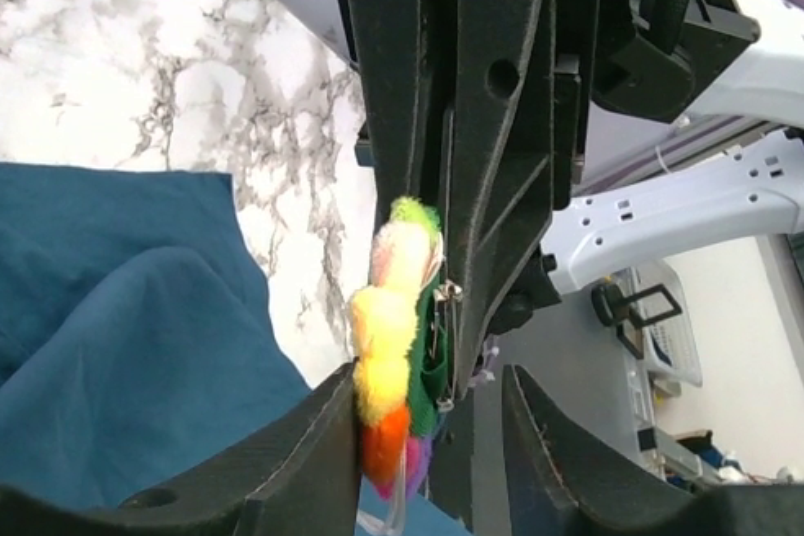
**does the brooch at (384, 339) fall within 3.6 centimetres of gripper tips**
yes

